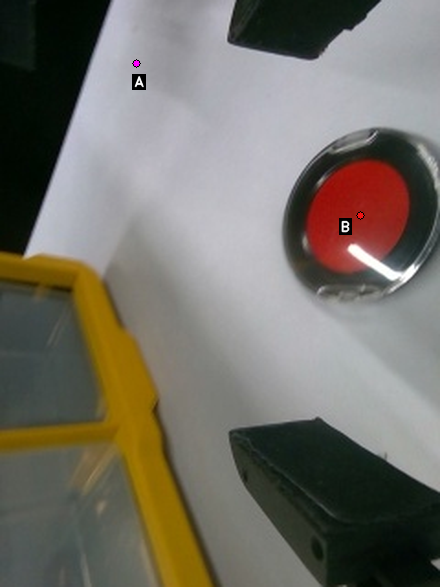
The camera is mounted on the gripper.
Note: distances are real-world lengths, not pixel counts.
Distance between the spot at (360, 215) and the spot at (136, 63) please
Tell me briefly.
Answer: Looks like 10.3 inches.
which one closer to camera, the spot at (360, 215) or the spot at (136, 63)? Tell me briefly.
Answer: The spot at (360, 215) is closer.
